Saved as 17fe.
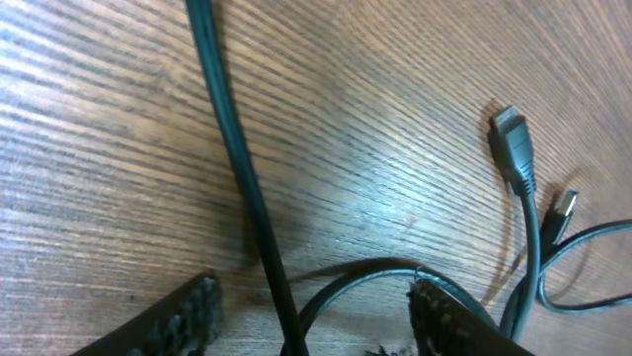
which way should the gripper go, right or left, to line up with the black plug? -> right
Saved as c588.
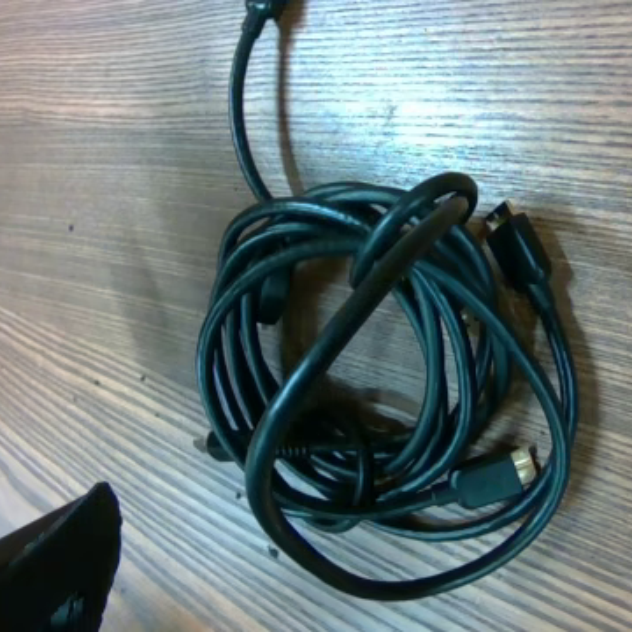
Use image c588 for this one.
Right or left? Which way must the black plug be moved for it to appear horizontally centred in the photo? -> left
